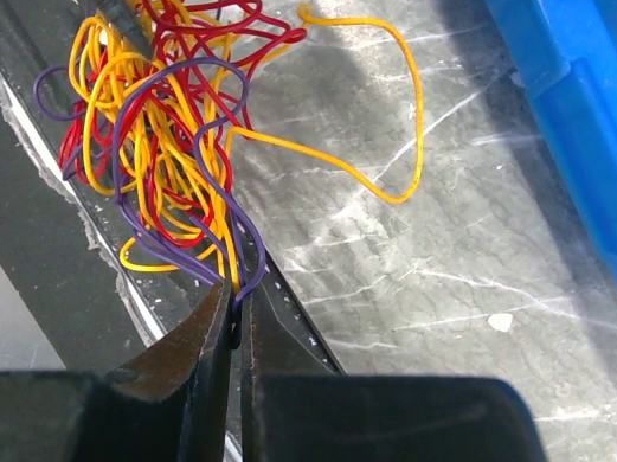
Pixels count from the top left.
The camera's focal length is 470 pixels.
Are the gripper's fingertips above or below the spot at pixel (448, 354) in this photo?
above
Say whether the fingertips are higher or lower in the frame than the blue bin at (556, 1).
lower
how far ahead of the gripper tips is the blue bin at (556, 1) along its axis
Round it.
7 centimetres
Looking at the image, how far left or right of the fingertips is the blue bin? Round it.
10 centimetres right
